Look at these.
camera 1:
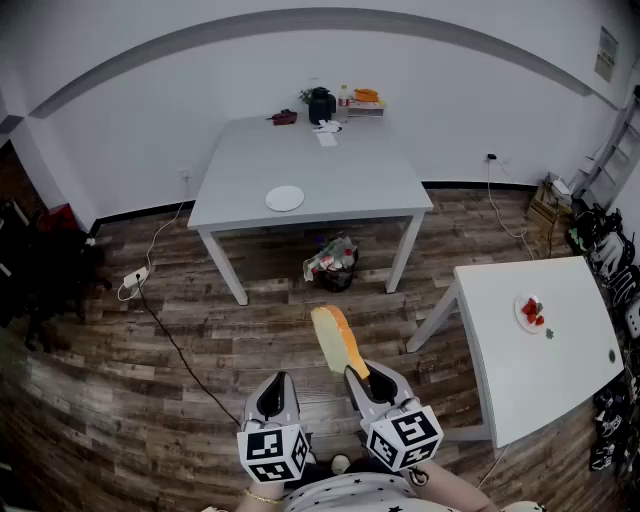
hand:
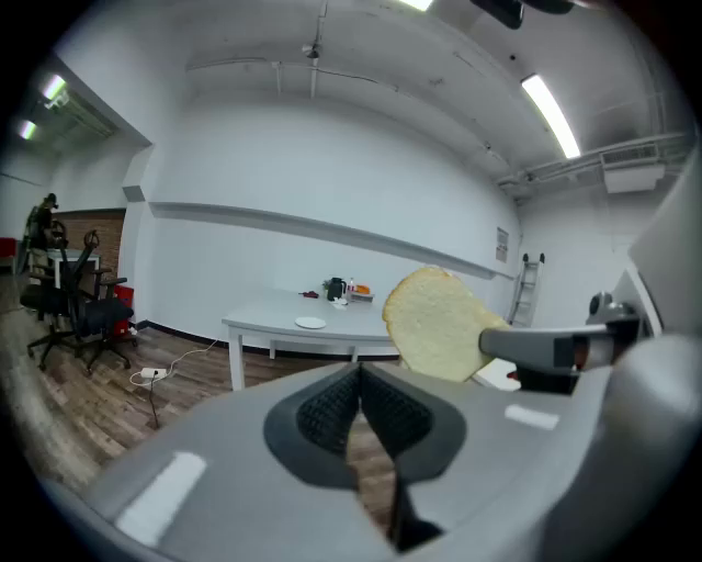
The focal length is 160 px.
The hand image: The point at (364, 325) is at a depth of 0.91 metres.
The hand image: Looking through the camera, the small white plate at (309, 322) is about 0.80 metres away.
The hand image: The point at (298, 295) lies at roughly 1.41 metres from the camera.
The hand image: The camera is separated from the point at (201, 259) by 1.33 metres.
